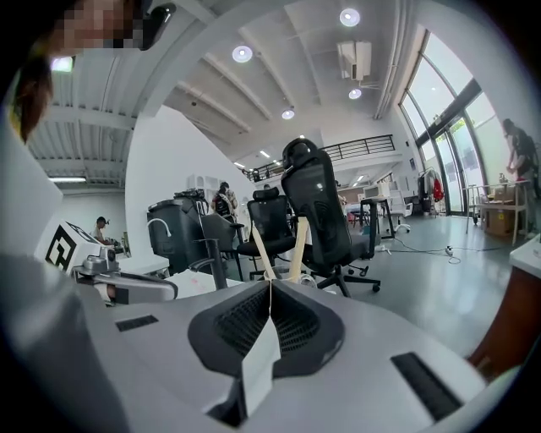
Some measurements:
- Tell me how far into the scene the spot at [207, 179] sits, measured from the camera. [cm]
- Close to 280.0 centimeters.
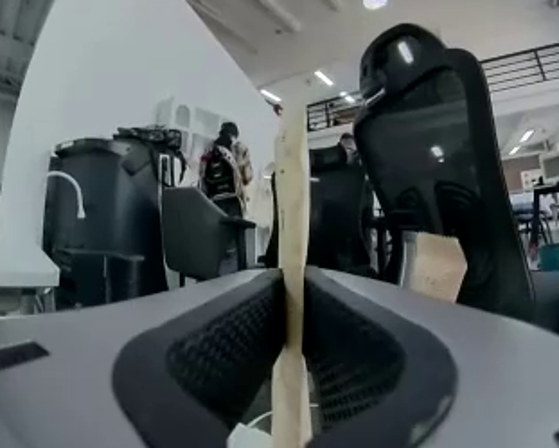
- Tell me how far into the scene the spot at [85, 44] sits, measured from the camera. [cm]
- Close to 143.5 centimeters.
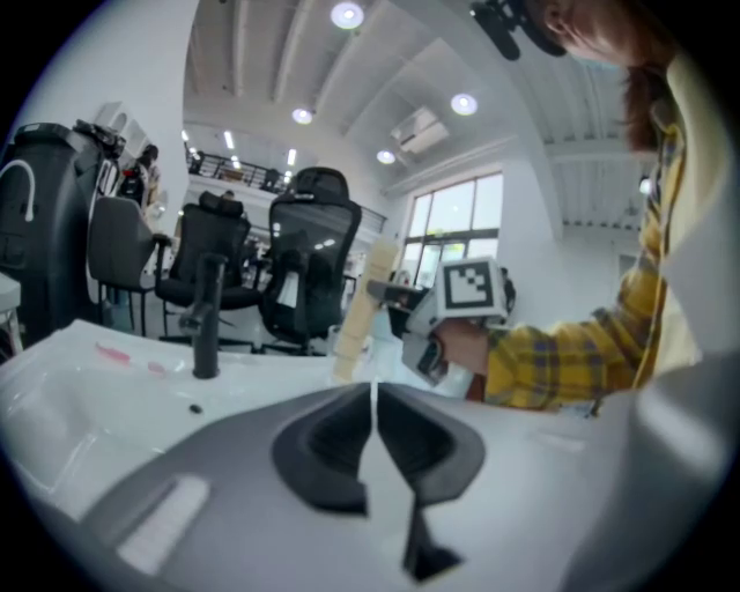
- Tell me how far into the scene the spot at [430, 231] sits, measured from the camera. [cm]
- Close to 489.3 centimeters.
